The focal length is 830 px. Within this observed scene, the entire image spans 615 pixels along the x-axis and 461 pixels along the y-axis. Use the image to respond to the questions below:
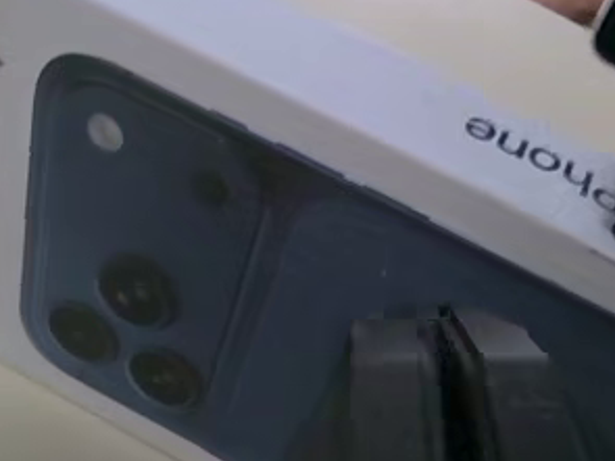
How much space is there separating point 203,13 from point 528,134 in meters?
0.053

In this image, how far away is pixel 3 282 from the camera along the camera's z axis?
16.5 cm

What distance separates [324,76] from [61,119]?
0.147ft

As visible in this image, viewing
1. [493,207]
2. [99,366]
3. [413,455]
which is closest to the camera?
[413,455]

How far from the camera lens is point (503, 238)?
118 millimetres

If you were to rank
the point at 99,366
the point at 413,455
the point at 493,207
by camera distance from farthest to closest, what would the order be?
the point at 99,366
the point at 493,207
the point at 413,455

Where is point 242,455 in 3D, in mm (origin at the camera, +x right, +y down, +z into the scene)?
(-13, 46, 166)

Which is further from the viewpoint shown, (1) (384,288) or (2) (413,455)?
(1) (384,288)

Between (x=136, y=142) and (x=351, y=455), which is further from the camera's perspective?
(x=136, y=142)

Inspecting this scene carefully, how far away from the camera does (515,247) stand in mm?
118

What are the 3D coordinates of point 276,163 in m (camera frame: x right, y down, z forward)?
(-0.005, -0.010, 0.125)

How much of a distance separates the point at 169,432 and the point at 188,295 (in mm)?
41

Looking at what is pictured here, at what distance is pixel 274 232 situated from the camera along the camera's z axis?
0.132 m

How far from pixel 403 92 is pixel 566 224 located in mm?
32

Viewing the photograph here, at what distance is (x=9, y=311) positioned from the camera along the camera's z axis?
17.1 centimetres

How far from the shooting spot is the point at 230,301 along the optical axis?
5.64 inches

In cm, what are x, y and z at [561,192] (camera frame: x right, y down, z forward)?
(3.7, -0.5, 11.9)

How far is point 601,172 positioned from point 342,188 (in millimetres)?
40

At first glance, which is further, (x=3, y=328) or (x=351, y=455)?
(x=3, y=328)

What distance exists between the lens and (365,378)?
7.2cm

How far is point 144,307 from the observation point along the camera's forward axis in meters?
0.152

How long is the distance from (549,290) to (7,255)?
0.332 feet

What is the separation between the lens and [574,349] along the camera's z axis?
121mm
